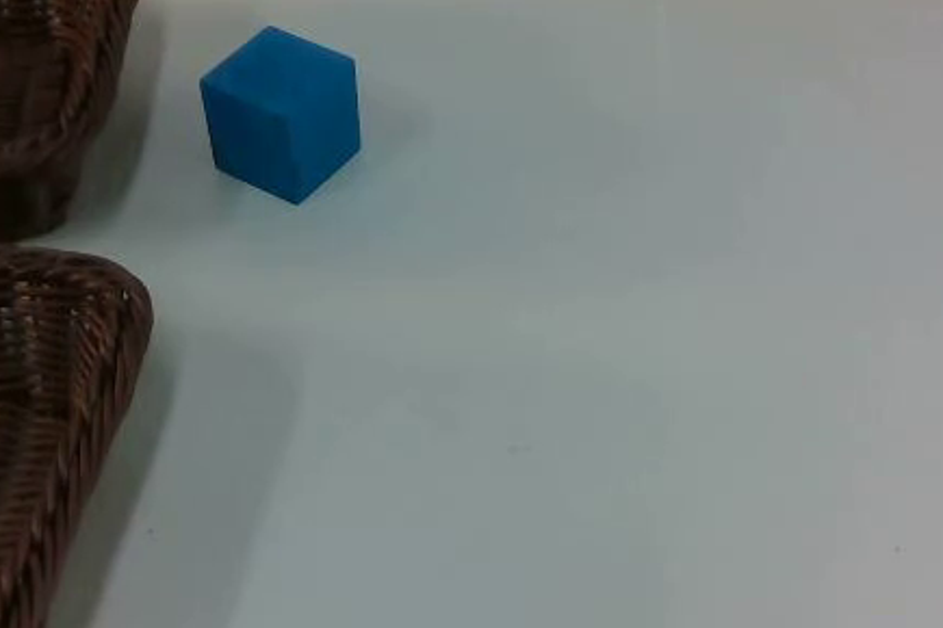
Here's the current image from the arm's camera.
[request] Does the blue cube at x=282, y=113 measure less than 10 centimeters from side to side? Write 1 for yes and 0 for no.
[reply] 1
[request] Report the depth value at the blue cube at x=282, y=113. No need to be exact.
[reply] The depth is 55 centimeters.
